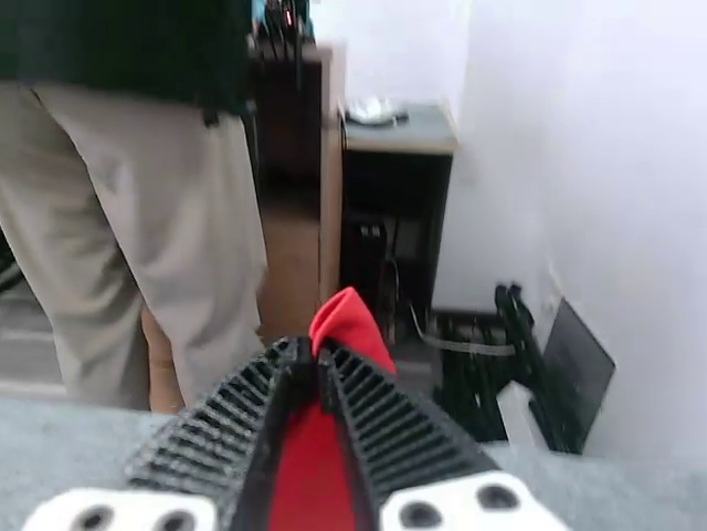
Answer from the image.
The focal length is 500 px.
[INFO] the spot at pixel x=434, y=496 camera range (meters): 0.076
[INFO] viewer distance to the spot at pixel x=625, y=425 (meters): 0.744
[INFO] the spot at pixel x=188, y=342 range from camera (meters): 0.622
